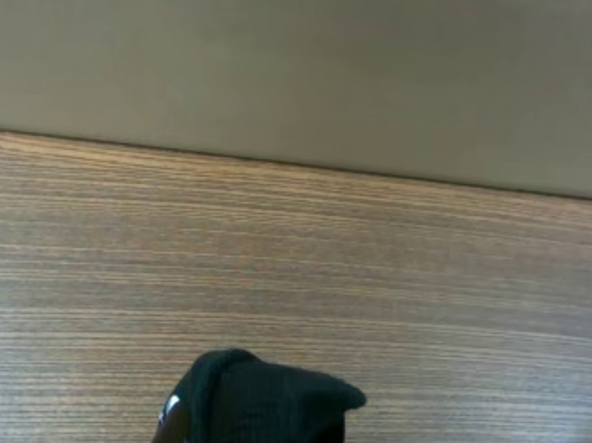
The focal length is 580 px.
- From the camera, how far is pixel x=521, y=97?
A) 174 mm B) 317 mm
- B) 317 mm
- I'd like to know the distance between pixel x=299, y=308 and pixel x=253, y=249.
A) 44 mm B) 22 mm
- A) 44 mm
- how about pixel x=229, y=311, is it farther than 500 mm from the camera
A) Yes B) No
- B) No
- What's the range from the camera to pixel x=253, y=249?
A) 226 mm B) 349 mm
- B) 349 mm
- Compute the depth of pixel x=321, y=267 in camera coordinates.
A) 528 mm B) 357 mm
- B) 357 mm
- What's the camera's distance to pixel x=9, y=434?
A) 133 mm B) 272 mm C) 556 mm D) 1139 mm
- B) 272 mm
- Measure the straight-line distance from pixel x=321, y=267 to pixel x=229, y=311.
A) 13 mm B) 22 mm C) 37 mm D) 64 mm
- D) 64 mm
